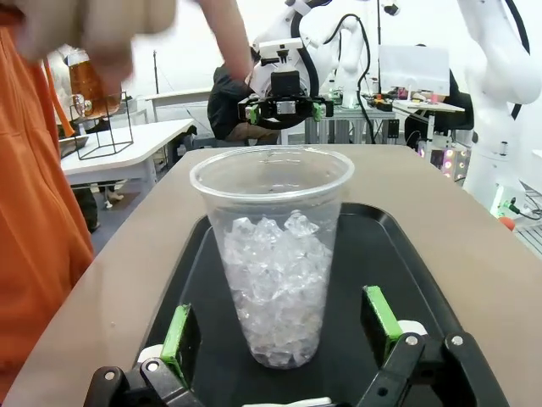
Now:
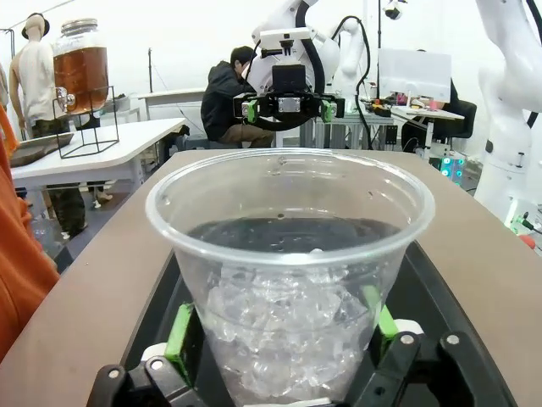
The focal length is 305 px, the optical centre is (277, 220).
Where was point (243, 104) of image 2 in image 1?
[246, 109]
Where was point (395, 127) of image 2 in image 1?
[397, 121]
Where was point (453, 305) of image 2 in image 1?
[421, 269]
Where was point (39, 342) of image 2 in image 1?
[80, 307]
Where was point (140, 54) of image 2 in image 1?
[145, 57]
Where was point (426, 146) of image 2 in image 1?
[428, 138]
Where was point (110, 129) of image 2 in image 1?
[124, 131]
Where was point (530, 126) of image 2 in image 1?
[514, 117]
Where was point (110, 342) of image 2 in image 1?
[143, 302]
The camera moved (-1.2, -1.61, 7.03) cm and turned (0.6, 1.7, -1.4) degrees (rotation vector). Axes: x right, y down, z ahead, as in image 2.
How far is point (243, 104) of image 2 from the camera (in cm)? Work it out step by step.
In image 1: (246, 109)
Lens distortion: too large to triangulate
Estimated depth ≈ 37.8 cm
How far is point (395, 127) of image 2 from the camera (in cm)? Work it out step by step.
In image 1: (397, 121)
Lens distortion: too large to triangulate
Estimated depth ≈ 219.8 cm
